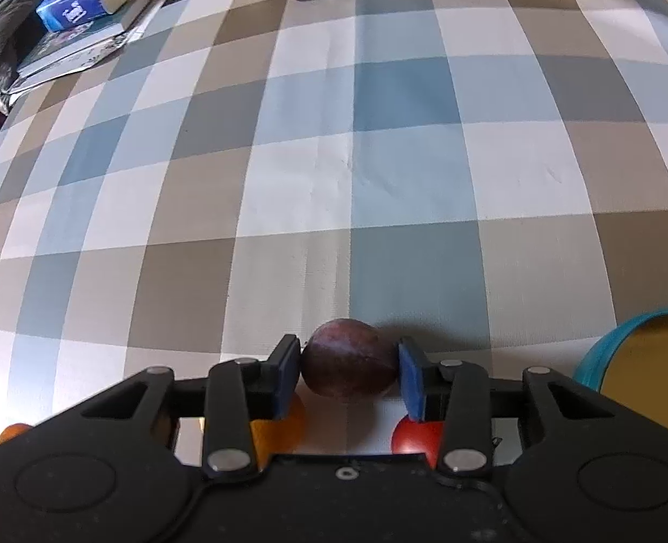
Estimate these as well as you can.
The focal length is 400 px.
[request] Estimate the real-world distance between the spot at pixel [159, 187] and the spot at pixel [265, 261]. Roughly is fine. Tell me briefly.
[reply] Estimated: 4 in.
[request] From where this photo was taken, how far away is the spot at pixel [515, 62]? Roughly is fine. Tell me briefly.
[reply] Maybe 9 in.
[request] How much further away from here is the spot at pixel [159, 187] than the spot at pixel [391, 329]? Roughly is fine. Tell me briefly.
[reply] by 3 in
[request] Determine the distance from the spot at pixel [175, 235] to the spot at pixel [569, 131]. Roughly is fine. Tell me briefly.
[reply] Around 10 in.
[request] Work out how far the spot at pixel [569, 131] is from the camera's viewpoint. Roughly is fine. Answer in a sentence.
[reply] I'd say 8 in.
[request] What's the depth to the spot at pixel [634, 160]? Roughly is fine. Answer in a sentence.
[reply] The camera is 7 in from the spot at pixel [634, 160].
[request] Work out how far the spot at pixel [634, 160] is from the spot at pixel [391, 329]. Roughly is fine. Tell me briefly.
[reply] About 7 in apart.
